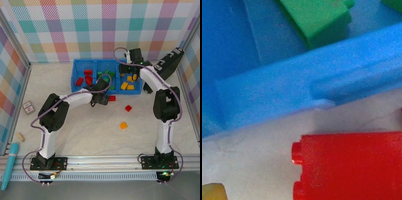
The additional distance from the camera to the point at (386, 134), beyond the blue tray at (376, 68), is 2.0 cm.
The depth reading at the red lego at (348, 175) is 8.7 cm.
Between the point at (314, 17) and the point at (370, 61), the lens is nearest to the point at (370, 61).
